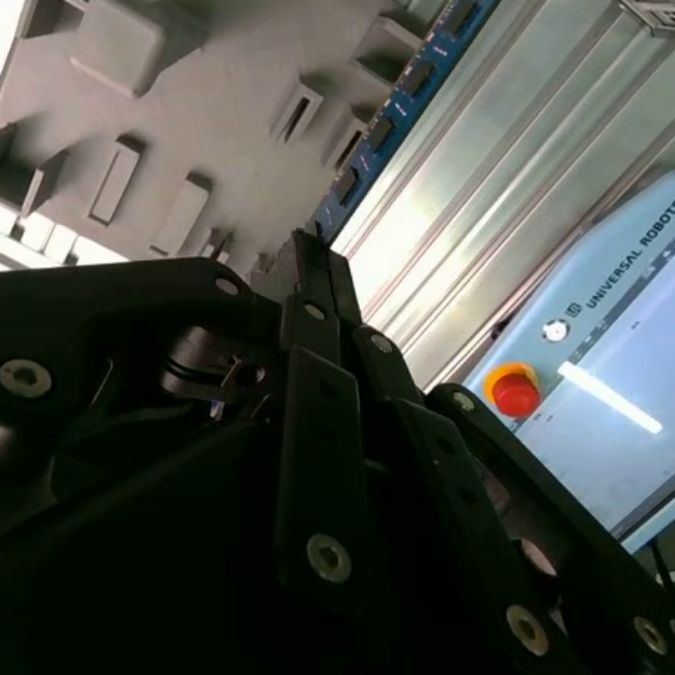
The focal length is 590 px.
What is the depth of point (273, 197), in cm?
37.1
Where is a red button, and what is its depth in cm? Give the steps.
Pixel: (517, 397)
Edge pixels: (493, 395), (539, 395)
Apparent span = 539 - 493 = 46 px
Physical span ≈ 2.9 cm
Distance from the camera = focal length * physical span / apparent span = 590 * 2.9 / 46 = 37.2 cm
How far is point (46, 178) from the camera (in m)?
0.339
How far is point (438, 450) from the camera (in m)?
0.094
